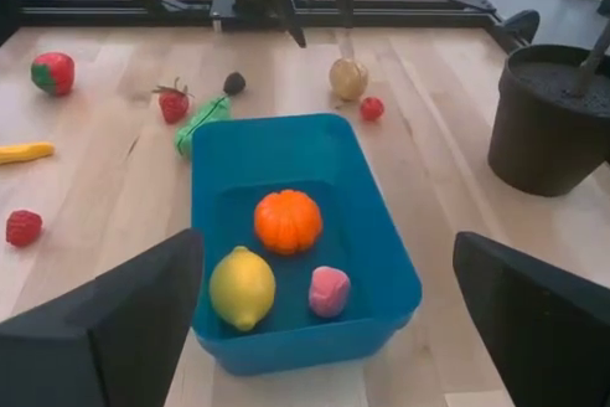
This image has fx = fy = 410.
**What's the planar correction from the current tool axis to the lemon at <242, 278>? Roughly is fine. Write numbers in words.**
four centimetres to the left; eight centimetres down

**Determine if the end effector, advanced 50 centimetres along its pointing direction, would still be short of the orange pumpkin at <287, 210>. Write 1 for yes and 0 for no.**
0

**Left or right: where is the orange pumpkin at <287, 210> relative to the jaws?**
left

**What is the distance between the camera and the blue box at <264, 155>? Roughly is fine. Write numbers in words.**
thirty-five centimetres

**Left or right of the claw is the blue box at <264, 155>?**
left

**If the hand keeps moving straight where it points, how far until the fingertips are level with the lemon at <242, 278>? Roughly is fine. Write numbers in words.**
twelve centimetres

